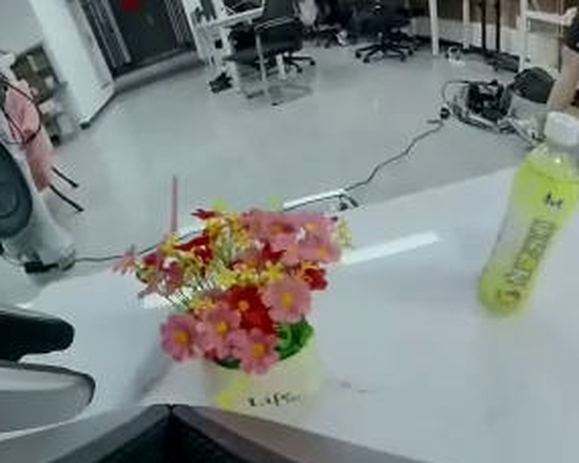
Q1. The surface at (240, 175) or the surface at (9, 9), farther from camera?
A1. The surface at (9, 9)

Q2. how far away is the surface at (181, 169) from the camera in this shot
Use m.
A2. Around 1.788m

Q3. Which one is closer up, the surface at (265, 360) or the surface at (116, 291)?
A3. The surface at (265, 360)

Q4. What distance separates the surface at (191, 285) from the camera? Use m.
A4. Around 0.220m

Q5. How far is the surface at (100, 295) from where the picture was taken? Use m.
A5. Around 0.417m

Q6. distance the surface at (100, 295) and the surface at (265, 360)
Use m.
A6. Around 0.368m

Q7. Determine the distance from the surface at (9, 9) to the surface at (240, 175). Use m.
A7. Around 3.811m

